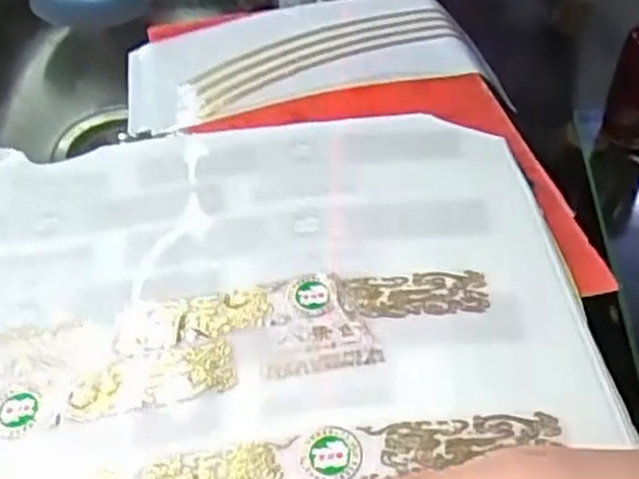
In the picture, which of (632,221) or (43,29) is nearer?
(43,29)

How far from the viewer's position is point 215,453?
1.057 feet

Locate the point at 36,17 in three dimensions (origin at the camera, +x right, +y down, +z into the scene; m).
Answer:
(-0.255, -0.201, 0.692)

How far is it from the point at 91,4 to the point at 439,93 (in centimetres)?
34.9

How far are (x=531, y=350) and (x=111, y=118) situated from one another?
16.21 inches

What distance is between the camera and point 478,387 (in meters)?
0.34

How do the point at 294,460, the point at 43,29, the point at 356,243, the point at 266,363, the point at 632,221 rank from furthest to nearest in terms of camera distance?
the point at 632,221
the point at 43,29
the point at 356,243
the point at 266,363
the point at 294,460

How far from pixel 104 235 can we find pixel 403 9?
29.3 cm

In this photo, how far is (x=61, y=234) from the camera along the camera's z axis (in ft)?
1.39

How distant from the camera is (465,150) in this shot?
1.480 ft

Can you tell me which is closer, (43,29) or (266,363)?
(266,363)

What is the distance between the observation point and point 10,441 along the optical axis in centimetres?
33.4

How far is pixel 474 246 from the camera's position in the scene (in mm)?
392

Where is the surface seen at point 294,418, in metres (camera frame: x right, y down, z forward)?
(-0.011, 0.076, 0.331)

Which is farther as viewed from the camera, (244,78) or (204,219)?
(244,78)

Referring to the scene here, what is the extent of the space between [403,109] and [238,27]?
0.17m

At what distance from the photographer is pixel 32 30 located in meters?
0.70

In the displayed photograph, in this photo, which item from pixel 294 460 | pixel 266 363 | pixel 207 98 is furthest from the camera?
pixel 207 98

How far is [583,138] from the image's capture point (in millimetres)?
1213

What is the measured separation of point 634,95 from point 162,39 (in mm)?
762

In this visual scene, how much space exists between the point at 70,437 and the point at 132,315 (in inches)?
2.50

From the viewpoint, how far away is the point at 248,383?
13.55 inches

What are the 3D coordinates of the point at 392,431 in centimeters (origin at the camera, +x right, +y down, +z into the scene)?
(3.1, 8.0, 32.4)
